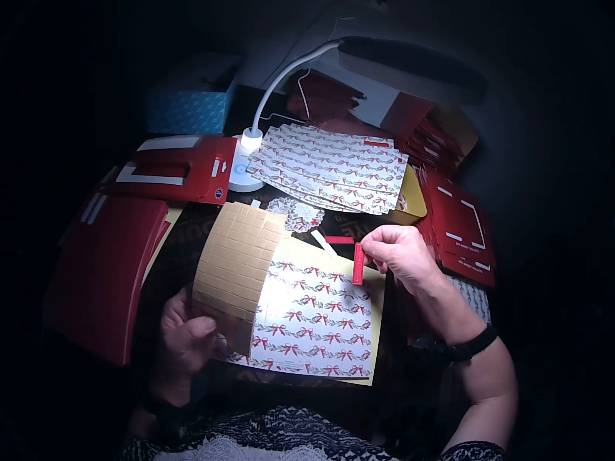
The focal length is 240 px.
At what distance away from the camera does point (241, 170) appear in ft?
1.41

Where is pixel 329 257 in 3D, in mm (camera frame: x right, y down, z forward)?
(38, 48, 411)

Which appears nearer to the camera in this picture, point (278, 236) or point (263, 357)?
point (278, 236)

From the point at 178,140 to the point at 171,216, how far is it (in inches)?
7.94

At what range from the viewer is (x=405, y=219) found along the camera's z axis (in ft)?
1.55

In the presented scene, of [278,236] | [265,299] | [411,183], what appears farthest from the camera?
[411,183]

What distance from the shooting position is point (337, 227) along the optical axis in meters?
0.46

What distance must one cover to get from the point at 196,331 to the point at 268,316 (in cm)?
13.7

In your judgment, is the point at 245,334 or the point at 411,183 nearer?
the point at 245,334

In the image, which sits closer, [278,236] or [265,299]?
[278,236]

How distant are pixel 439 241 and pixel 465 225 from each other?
14.2cm

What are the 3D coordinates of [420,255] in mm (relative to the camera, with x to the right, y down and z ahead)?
(140, 31, 269)

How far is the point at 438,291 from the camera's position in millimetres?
246

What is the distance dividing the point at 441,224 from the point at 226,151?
48.0cm

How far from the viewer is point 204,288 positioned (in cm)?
21.2

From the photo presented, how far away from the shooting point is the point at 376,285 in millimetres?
408

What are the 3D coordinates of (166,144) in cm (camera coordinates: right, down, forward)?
(-31.2, -18.7, 42.6)

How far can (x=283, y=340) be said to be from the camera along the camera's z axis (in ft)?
1.01

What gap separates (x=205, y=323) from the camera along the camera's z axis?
209 mm

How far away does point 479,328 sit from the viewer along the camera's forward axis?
217 mm

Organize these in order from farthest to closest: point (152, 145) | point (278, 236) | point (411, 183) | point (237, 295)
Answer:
1. point (411, 183)
2. point (152, 145)
3. point (278, 236)
4. point (237, 295)

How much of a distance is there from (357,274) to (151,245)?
30.7 centimetres

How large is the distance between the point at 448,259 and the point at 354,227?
212 millimetres
